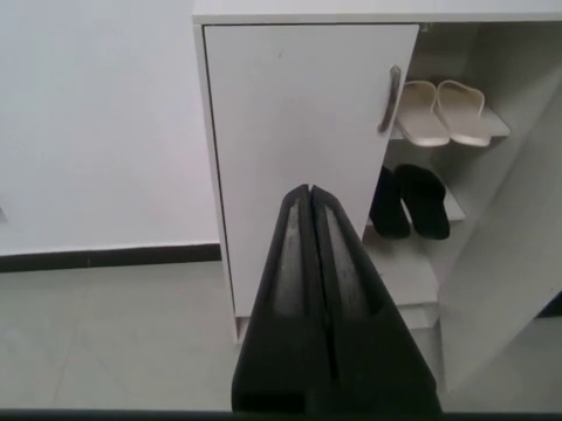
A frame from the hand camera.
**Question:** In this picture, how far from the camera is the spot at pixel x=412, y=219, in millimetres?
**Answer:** 886mm from the camera.

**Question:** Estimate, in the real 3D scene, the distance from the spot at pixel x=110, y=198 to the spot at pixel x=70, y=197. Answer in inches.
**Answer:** Roughly 4.0in in a straight line.

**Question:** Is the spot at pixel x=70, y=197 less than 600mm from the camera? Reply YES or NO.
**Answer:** NO

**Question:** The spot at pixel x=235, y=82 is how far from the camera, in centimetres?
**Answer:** Close to 50.3cm.

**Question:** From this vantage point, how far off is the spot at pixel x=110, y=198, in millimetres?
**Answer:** It's roughly 1036mm from the lens.

